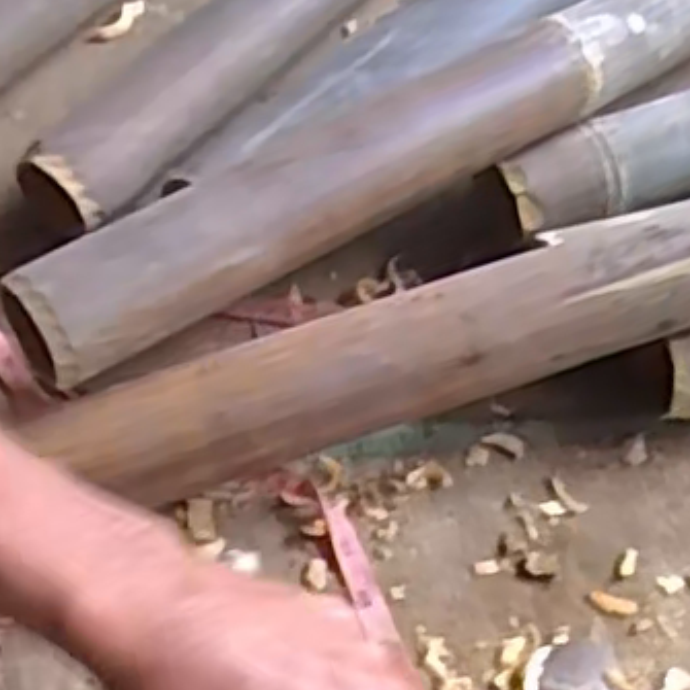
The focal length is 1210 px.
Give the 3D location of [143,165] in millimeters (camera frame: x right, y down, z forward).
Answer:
(-108, -96, 641)

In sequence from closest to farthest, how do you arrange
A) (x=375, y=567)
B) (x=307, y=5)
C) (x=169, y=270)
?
(x=169, y=270) < (x=375, y=567) < (x=307, y=5)

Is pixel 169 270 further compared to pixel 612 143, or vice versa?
pixel 612 143

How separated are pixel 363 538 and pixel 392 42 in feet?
0.856

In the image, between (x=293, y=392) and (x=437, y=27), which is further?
(x=437, y=27)

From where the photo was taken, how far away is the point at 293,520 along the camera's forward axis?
0.600 metres

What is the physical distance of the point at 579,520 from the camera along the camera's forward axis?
0.602 meters

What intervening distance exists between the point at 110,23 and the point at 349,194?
24.6 cm

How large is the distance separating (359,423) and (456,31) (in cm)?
23.1

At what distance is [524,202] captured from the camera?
0.630 meters

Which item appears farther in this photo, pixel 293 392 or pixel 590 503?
pixel 590 503

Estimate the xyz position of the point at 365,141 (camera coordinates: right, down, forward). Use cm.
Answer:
(1.0, -9.6, 56.6)

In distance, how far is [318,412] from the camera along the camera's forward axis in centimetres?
54.3

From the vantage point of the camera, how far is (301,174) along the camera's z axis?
1.814 feet

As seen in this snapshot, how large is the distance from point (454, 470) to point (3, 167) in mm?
307

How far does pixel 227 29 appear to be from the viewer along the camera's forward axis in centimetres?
66.0

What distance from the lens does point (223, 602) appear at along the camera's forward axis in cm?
40.3

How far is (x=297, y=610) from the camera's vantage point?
418 mm

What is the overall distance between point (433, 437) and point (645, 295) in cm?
13.3

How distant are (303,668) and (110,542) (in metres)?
0.076

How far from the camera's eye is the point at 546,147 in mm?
631

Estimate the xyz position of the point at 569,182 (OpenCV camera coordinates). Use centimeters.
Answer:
(11.6, -8.5, 63.1)

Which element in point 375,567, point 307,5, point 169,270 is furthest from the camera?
point 307,5
